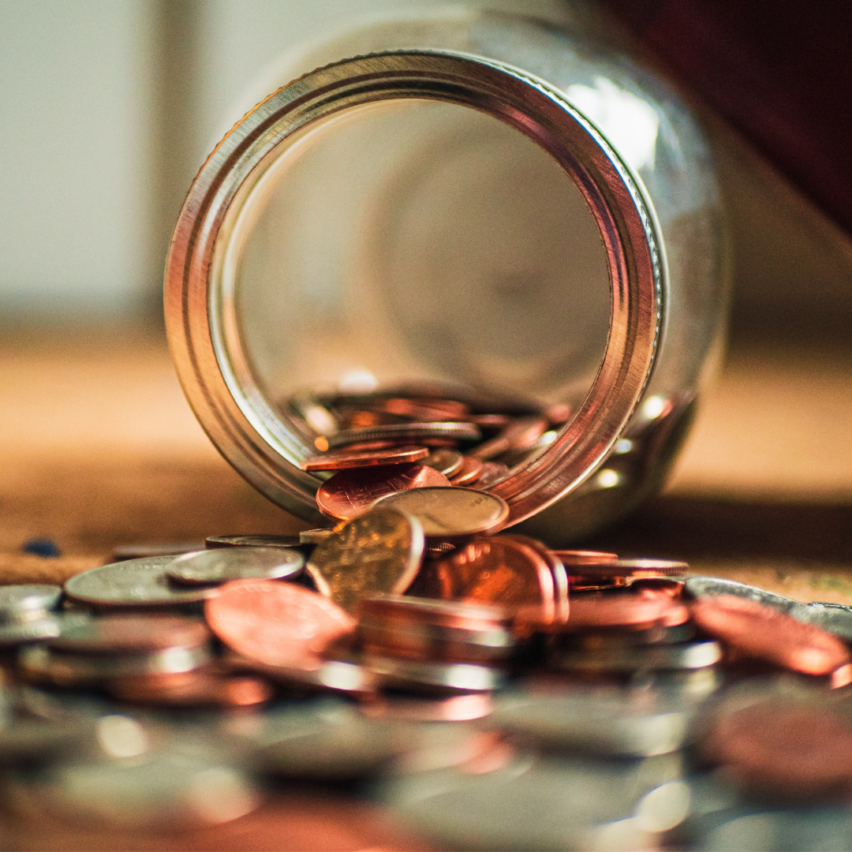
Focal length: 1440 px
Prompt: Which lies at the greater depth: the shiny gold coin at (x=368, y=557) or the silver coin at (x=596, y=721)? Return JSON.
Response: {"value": "shiny gold coin"}

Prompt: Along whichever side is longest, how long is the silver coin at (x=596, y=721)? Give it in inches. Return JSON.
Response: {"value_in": 0.9}

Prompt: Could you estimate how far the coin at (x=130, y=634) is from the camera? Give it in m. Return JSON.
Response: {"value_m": 0.171}

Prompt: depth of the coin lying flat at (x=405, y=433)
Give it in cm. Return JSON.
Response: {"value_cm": 21.6}

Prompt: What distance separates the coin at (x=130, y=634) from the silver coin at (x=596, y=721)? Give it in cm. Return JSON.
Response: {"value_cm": 5.6}

